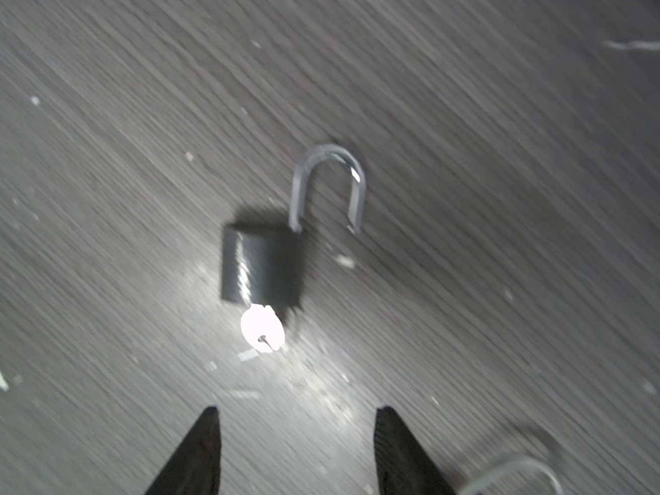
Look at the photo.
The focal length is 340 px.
Q: Quick one: depth of the dark padlock near (262, 265)?
A: approx. 12.8 centimetres
Q: Hey, which is nearer the camera, the key near (262, 329) or the point at (74, 454)?
A: the key near (262, 329)
Q: What distance separates the bench near (49, 135) from the camera?
A: approx. 12.8 centimetres
Q: How far away from the viewer does the point at (0, 254) sit?
A: approx. 14.0 centimetres
Q: Please determine whether the point at (109, 299) is closer to the camera than the point at (570, 48). Yes or no?
A: no
Q: Where along the depth axis is the point at (659, 416), counting from the camera?
A: approx. 14.3 centimetres
